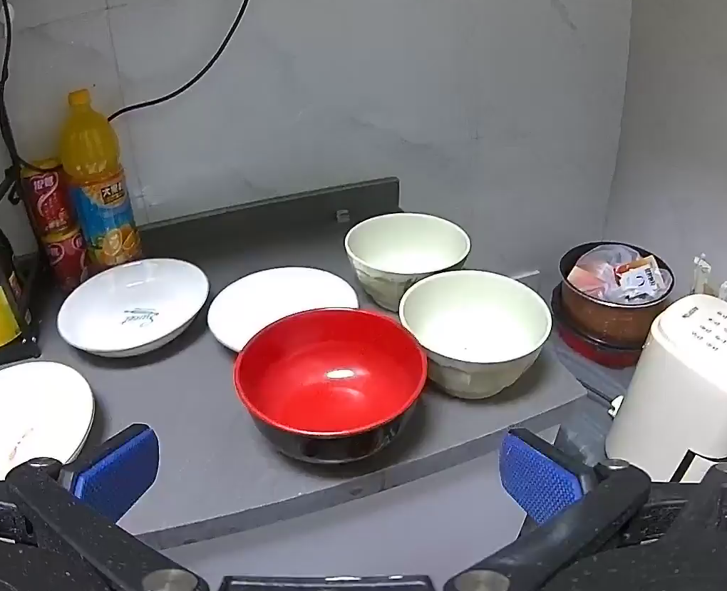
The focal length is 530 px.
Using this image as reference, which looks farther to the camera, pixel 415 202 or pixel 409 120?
pixel 415 202

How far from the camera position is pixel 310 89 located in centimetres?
72.8

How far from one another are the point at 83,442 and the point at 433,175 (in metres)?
0.69

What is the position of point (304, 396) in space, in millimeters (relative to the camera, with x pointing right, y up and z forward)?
(-54, -93, 478)

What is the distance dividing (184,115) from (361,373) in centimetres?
45.0

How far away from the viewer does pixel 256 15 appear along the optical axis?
2.103 feet

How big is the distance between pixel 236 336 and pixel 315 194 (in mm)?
316

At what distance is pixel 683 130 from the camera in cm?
83.5

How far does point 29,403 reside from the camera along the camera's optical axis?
468 millimetres

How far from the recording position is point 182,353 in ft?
1.84

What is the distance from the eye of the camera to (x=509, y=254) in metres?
1.04

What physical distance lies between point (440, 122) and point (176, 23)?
445 millimetres

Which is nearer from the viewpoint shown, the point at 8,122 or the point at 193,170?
the point at 8,122

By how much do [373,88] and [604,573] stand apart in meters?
0.79

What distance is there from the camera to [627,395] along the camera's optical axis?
0.66 meters

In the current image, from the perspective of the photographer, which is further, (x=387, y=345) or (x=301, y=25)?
(x=301, y=25)

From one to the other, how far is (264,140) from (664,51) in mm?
767

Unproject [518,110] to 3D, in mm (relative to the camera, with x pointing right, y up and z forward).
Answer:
(280, 329, 876)

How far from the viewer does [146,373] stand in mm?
533

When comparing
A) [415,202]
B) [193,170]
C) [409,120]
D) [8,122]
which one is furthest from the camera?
[415,202]

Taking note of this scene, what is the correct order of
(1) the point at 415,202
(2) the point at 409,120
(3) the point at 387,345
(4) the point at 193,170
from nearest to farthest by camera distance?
(3) the point at 387,345, (4) the point at 193,170, (2) the point at 409,120, (1) the point at 415,202

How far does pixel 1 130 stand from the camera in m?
0.56

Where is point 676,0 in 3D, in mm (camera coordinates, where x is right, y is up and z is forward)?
(590, 545, 741)
